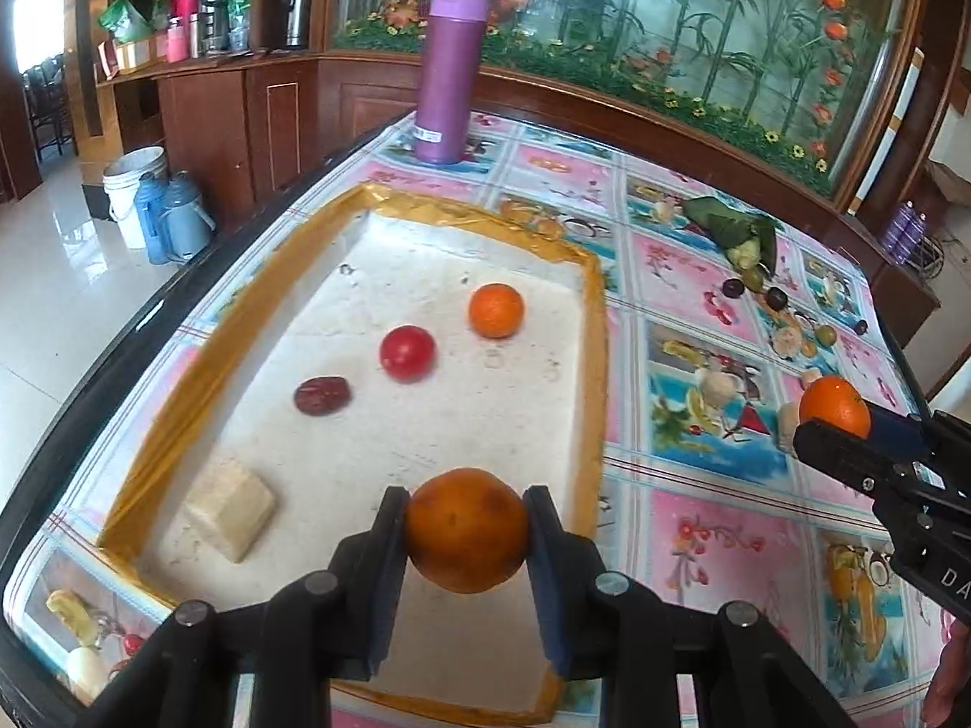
In the real world, how wide is the red tomato in centimetres? Return JSON. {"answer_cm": 3.2}
How far are the dark date seen at x=321, y=395 and the purple bottle seen at x=449, y=71 from each other in centimetres? Return JSON. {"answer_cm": 37.2}
which one is more distant the dull orange fruit or the red tomato
Return JSON. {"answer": "red tomato"}
Please tell me whether the dark date or the pale block is farther from the camera. Return JSON. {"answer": "dark date"}
How far is the purple bottle from me, looking through this camera in centimetres? Return JSON. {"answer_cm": 37.4}
